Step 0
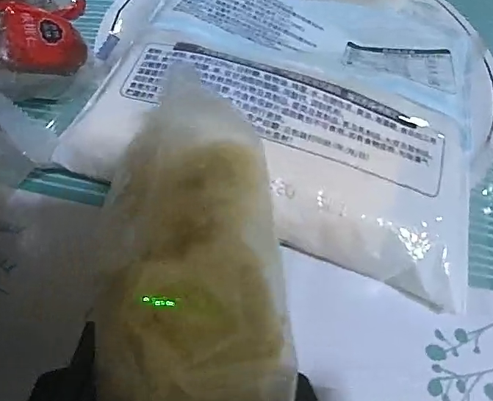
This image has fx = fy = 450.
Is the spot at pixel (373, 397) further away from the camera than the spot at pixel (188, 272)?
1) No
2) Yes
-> 2
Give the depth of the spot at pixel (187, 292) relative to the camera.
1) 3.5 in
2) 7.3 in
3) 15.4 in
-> 1
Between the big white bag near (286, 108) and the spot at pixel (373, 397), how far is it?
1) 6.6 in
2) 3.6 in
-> 2
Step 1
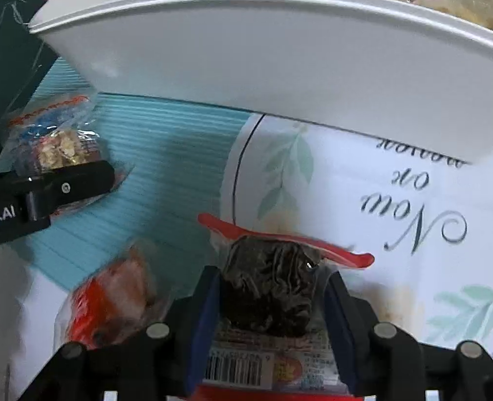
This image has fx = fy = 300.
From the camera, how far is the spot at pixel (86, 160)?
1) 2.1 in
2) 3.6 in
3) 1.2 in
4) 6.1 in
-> 4
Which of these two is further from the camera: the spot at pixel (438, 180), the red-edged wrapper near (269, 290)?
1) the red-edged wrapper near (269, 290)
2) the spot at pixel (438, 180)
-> 2
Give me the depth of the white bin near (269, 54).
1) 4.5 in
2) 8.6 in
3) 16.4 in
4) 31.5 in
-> 1
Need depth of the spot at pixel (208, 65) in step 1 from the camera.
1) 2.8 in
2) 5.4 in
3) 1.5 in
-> 2
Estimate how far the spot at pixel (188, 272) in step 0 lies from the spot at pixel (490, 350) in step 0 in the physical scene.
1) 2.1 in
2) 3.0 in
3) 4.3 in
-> 3
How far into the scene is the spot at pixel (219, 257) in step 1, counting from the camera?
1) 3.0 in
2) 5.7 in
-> 2
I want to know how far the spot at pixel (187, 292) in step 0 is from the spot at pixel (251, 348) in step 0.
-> 0.7 in
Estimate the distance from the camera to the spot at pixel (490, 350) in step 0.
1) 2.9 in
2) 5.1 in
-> 2
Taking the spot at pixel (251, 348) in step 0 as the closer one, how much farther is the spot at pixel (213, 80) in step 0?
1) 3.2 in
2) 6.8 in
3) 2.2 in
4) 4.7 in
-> 3
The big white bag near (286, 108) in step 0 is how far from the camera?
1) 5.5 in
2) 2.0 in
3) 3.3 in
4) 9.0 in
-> 1
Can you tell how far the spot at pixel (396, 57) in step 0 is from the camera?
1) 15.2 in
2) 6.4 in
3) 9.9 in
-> 2
